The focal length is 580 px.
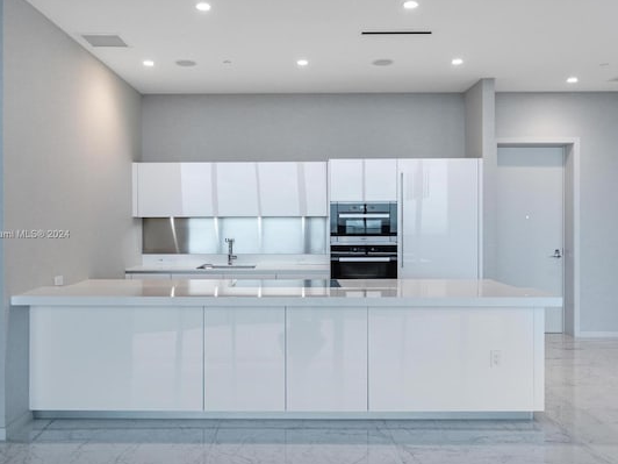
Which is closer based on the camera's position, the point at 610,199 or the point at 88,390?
the point at 88,390

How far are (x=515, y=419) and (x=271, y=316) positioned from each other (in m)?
1.68

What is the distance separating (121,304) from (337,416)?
1.53m

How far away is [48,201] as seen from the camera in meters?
3.89

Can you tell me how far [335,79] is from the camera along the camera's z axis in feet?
18.6

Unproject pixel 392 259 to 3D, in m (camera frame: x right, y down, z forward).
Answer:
(0.82, 0.27, 5.70)

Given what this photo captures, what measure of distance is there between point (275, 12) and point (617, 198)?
4.58 metres

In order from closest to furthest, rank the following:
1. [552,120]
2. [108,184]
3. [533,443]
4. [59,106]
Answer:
[533,443] → [59,106] → [108,184] → [552,120]

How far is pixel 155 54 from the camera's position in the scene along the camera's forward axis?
4.81 meters

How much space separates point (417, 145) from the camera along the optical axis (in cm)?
635

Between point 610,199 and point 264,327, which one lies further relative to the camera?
point 610,199

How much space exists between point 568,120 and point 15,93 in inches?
217

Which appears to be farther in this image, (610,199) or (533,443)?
(610,199)

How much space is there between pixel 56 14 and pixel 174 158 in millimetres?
2561

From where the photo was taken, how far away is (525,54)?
16.1 feet

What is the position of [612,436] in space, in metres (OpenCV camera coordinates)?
(1.80, 1.22, 3.48)

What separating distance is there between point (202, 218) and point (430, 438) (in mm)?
3717

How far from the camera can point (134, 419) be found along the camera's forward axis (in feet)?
12.1

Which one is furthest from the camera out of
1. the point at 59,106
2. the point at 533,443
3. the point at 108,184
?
the point at 108,184

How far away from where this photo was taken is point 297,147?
6332 millimetres

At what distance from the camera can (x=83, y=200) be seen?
4519 millimetres

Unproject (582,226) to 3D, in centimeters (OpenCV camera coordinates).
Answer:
(300, -6, 644)

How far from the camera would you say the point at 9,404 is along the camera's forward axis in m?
3.39
